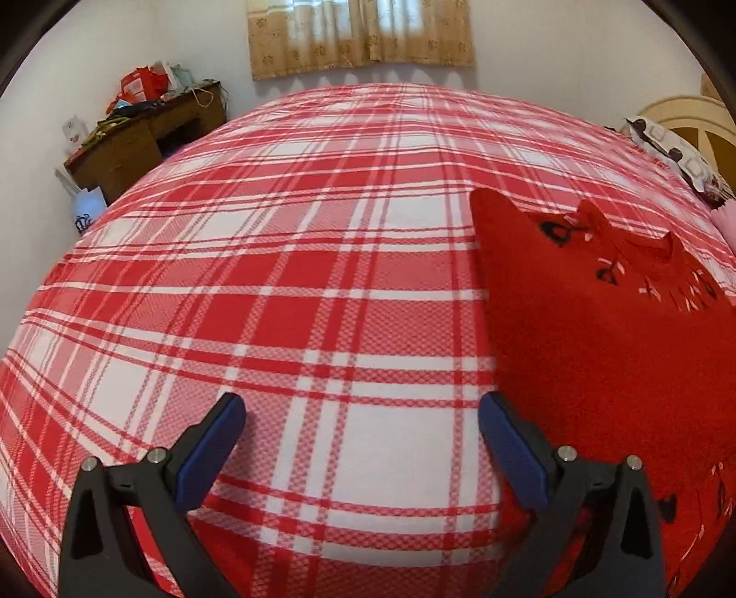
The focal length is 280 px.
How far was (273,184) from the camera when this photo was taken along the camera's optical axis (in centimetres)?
24.5

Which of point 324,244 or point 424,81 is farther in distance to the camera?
point 424,81

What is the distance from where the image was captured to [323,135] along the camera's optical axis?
1.109ft

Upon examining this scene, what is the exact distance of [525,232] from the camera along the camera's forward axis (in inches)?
4.78

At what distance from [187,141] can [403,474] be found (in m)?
2.18

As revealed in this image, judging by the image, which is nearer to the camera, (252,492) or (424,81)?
(252,492)

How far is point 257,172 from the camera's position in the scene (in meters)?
0.27

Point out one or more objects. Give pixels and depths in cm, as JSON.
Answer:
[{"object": "red-and-white plaid sheet", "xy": [294, 257], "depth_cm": 17.3}]

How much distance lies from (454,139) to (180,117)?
1.78 meters

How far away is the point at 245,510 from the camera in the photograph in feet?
0.27

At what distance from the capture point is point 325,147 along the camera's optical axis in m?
0.30

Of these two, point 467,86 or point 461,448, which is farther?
point 467,86

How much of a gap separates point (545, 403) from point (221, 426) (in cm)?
12.1

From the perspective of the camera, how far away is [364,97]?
57.5 cm

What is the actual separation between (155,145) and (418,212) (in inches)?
66.50

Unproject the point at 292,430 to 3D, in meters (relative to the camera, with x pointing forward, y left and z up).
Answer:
(0.105, 0.028, -0.048)

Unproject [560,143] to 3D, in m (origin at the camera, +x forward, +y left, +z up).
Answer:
(0.333, -0.357, 0.302)

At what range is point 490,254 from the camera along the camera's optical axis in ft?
0.41
